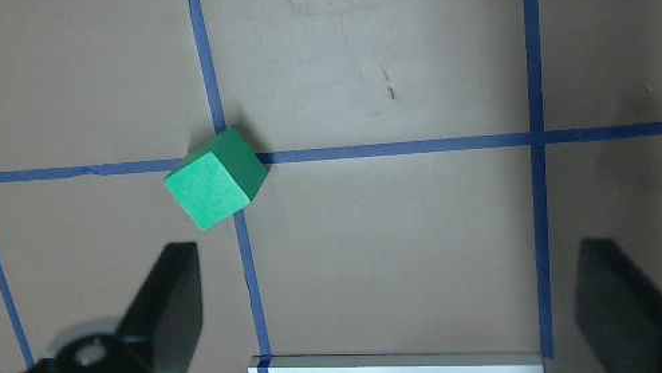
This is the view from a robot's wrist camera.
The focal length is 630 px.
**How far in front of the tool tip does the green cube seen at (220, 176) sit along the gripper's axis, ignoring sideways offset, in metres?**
~0.275 m.

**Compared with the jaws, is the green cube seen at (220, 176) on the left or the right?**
Left.

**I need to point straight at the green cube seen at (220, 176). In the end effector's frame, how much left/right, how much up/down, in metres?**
Left by 0.104 m, then down by 0.075 m.

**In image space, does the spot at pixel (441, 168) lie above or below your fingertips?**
Above.

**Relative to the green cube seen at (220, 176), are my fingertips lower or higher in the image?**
Lower.

